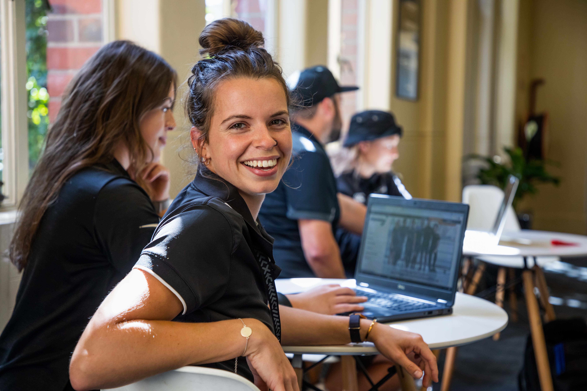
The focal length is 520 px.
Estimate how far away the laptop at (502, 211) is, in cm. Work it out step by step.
Opposite edges: (518, 178), (464, 248)
Real span ~ 43.3 cm
Apparent span = sqrt((518 - 464)**2 + (248 - 178)**2) = 88 px
Distance from the camera = focal length * real span / apparent span = 520 * 43.3 / 88 = 255.9 cm
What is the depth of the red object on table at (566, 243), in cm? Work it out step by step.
Opposite edges: (550, 242), (578, 243)
Real span ~ 13.9 cm
Apparent span = sqrt((578 - 550)**2 + (243 - 242)**2) = 28 px
Distance from the camera = focal length * real span / apparent span = 520 * 13.9 / 28 = 258.1 cm
